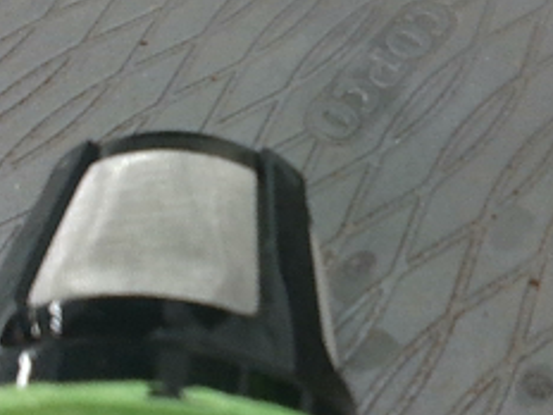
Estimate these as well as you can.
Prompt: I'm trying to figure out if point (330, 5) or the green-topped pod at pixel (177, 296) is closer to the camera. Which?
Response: green-topped pod at pixel (177, 296)

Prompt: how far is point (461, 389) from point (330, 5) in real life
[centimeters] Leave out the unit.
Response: 7.2

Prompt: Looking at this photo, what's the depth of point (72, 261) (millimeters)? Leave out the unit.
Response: 69

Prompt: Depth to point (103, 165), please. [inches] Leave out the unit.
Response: 3.1

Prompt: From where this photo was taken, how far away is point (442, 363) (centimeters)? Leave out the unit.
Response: 10.0

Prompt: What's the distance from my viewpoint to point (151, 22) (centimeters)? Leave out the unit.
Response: 13.4

